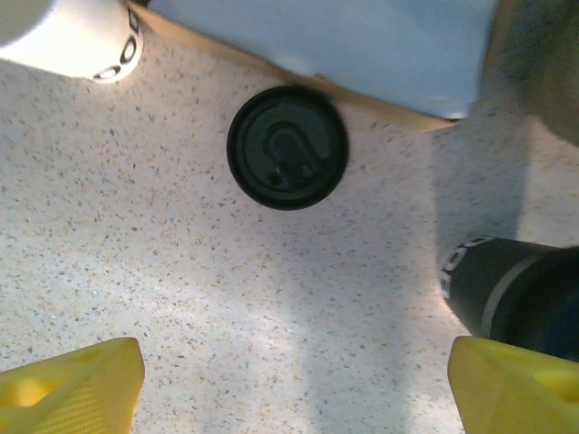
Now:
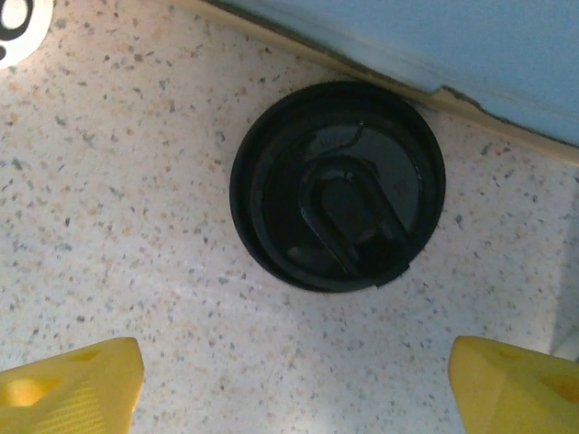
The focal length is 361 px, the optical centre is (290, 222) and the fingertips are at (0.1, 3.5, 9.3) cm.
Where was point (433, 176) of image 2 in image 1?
[336, 131]
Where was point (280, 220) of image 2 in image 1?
[252, 157]
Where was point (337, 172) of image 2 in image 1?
[282, 130]
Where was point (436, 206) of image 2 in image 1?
[342, 151]
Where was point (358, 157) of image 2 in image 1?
[292, 121]
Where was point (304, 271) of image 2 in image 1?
[267, 188]
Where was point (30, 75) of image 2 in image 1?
[125, 85]
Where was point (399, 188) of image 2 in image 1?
[317, 138]
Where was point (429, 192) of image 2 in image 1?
[336, 141]
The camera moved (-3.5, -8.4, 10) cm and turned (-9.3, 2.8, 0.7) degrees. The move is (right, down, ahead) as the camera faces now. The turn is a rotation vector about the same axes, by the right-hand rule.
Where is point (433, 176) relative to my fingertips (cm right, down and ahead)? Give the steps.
Match in image 1: (336, 131)
Lens distortion: small
With the camera's turn undone = (336, 131) rotated by (9.3, -2.8, -0.7) degrees = (319, 66)
Parallax in x = 319 - 433 = -114 px
Pixels from centre = 319 - 290 = 29 px
Depth = (focal length · move right - pixels from centre · move ahead) / parallax = (361 · (-3.5) - 29 · 10) / (-114) = (-1263.5 - 290) / (-114) = -1553.5 / (-114) = 13.6 cm
Right of the camera = (x - centre x) · depth / focal length = (433 - 290) · 13.6 / 361 = 5.4 cm
Down from the camera = (y - centre y) · depth / focal length = (176 - 222) · 13.6 / 361 = -1.7 cm
Offset = (right, down, depth) - fingertips = (5.4, -1.7, 13.6) - (0.1, 3.5, 9.3) = (5.3, -5.2, 4.3) cm
If I closed now, would that point be between the fingertips? no
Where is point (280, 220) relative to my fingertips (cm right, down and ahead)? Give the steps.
Match in image 1: (252, 157)
Lens distortion: small
With the camera's turn undone = (252, 157) rotated by (9.3, -2.8, -0.7) degrees = (231, 94)
Parallax in y = 94 - 220 = -126 px
Pixels from centre = 94 - 222 = -128 px
Depth = (focal length · move down - pixels from centre · move ahead) / parallax = (361 · (-8.4) - (-128) · 10) / (-126) = (-3032.4 - (-1280)) / (-126) = -1752.4 / (-126) = 13.9 cm
Right of the camera = (x - centre x) · depth / focal length = (280 - 290) · 13.9 / 361 = -0.4 cm
Down from the camera = (y - centre y) · depth / focal length = (220 - 222) · 13.9 / 361 = -0.1 cm
Offset = (right, down, depth) - fingertips = (-0.4, -0.1, 13.9) - (0.1, 3.5, 9.3) = (-0.5, -3.6, 4.6) cm
If I closed now, would that point be between the fingertips? no
